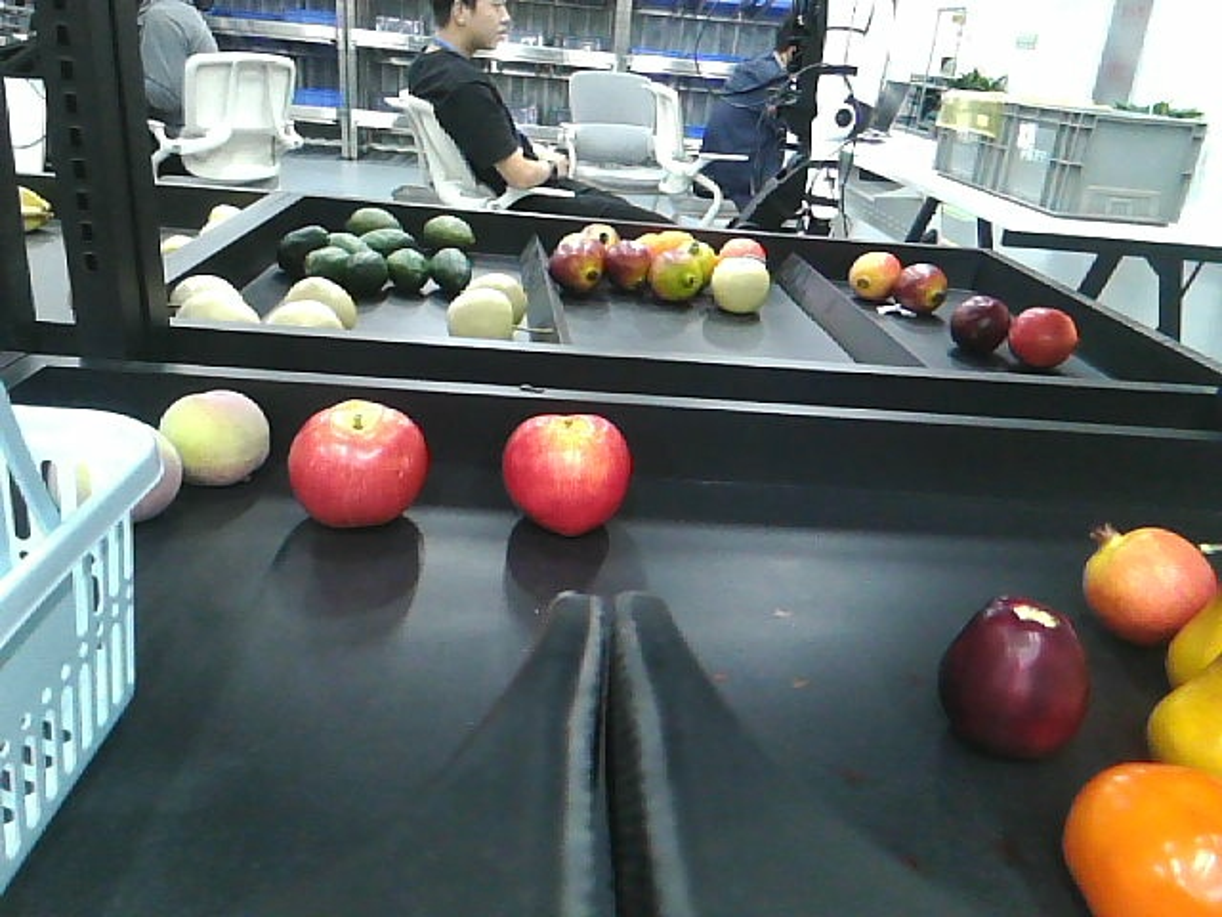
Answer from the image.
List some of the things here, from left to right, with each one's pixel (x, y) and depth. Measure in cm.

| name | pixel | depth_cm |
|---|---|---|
| white plastic basket | [71, 480] | 49.1 |
| green avocado | [293, 249] | 131.8 |
| black display tray | [310, 702] | 53.3 |
| red apple | [356, 463] | 67.5 |
| green avocado | [451, 270] | 132.5 |
| red apple | [569, 474] | 69.8 |
| red apple | [577, 262] | 138.1 |
| red apple | [627, 262] | 142.4 |
| red apple | [734, 247] | 153.1 |
| black display tray | [816, 342] | 129.7 |
| red apple | [873, 276] | 149.0 |
| red apple | [921, 287] | 144.0 |
| red apple | [980, 323] | 125.8 |
| red apple | [1014, 681] | 50.6 |
| red apple | [1039, 337] | 118.1 |
| gray plastic crate | [1058, 161] | 205.9 |
| orange persimmon | [1142, 839] | 41.0 |

